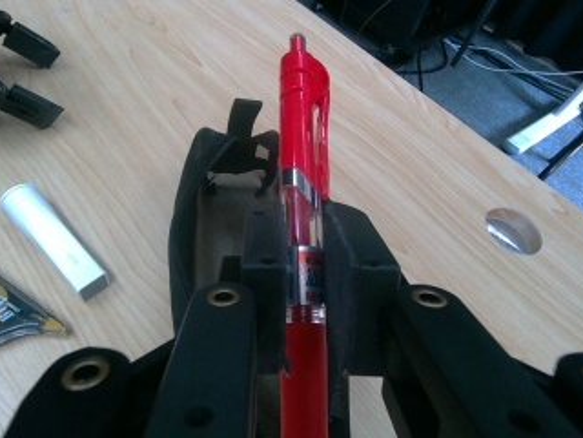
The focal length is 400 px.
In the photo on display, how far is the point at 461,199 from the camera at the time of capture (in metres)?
0.36

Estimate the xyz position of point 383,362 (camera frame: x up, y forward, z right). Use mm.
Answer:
(-28, 80, 18)

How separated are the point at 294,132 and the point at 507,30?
7.220 feet

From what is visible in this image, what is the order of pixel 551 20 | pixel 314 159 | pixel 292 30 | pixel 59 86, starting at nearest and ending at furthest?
pixel 314 159 < pixel 59 86 < pixel 292 30 < pixel 551 20

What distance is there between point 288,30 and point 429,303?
47.5cm

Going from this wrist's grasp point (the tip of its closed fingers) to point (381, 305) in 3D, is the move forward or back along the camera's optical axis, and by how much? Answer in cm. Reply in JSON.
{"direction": "back", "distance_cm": 3.5}

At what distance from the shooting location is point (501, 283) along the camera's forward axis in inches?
12.47

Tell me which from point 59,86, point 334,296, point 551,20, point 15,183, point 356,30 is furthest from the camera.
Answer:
point 551,20

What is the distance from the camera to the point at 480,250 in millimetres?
332

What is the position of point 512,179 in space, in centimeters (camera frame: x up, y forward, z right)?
(3.8, 39.6, 21.3)

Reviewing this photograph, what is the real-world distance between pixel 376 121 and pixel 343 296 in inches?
13.81

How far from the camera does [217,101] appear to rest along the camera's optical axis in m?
0.38

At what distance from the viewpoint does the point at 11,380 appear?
20.5 cm

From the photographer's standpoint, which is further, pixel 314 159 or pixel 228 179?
pixel 228 179

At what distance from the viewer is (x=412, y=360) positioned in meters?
0.07

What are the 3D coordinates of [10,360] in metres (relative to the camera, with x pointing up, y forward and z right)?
(-0.079, 0.210, -0.158)

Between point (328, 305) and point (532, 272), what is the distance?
0.30 metres

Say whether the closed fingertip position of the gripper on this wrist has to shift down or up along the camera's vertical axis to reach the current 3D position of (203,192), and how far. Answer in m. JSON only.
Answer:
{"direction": "up", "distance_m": 0.027}

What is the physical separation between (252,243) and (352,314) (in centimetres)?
2.6

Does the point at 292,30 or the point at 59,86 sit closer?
the point at 59,86

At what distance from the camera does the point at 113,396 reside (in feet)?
0.17

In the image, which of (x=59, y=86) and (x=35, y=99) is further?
(x=59, y=86)

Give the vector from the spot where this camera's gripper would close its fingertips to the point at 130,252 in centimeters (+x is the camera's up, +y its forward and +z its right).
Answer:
(-1.7, 15.2, -11.2)

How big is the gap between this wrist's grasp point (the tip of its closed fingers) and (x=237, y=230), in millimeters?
184

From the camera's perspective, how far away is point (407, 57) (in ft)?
5.37

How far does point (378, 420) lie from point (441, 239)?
0.16m

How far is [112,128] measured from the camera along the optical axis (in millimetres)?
327
